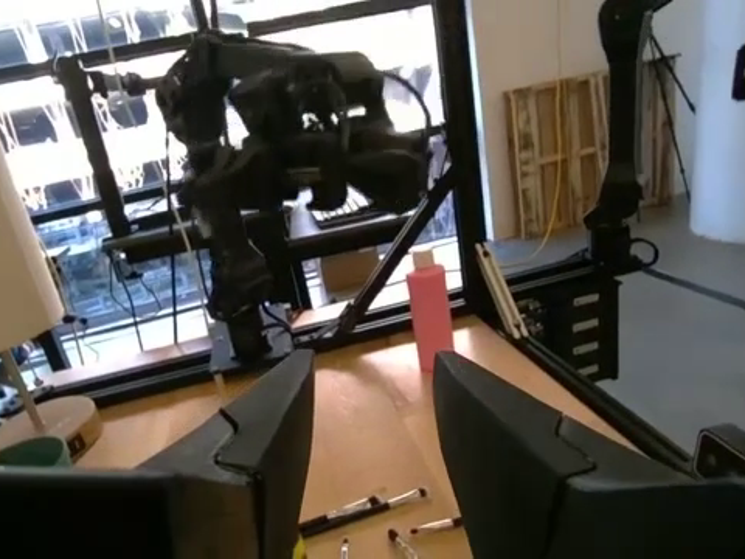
(1) Is the teal cup leftward or rightward of the gripper?
Solution: left
(2) How far does the camera sit from the teal cup?
Solution: 44.3 centimetres
